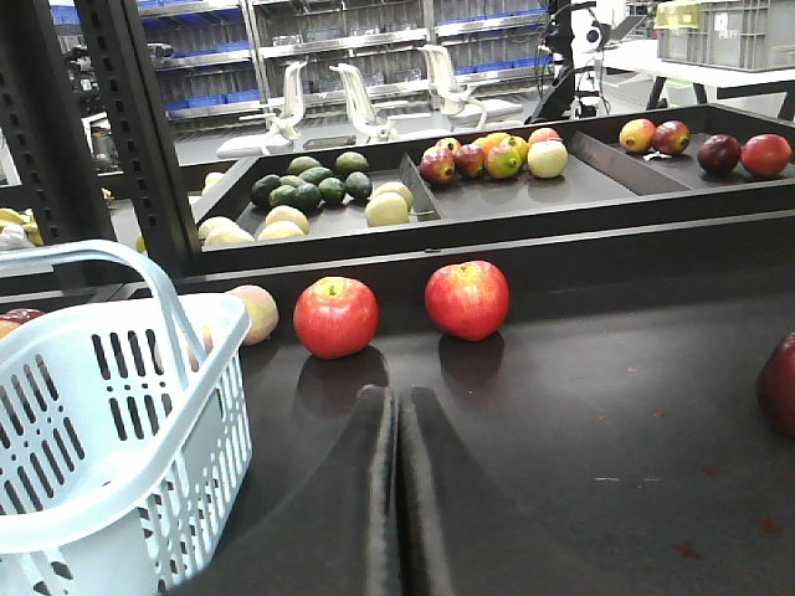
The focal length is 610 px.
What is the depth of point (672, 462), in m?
0.50
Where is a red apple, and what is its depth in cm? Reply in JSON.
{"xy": [467, 294], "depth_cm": 68.8}
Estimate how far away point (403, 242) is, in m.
0.92
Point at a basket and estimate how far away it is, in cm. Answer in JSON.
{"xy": [126, 443], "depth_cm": 58.5}
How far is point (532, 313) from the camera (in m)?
0.77
